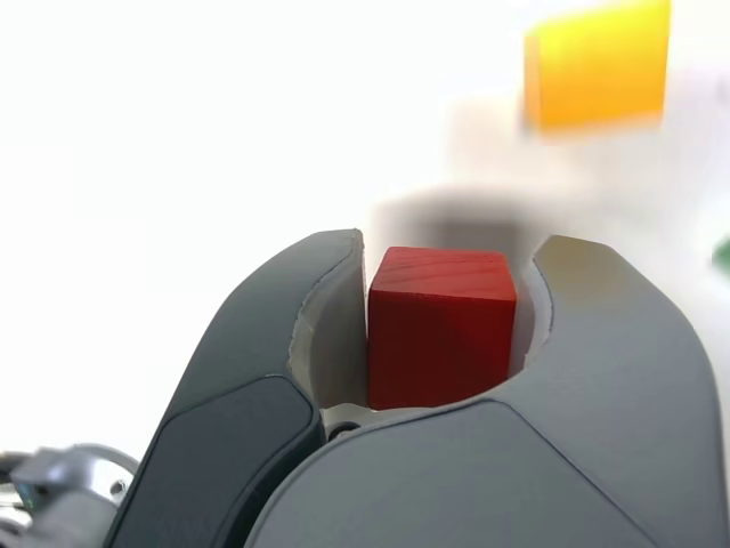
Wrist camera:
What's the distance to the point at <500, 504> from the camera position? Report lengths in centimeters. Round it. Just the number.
5
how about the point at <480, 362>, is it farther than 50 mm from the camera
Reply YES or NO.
YES
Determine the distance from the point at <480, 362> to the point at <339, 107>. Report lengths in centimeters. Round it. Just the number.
15
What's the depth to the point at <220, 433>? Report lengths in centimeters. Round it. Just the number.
7
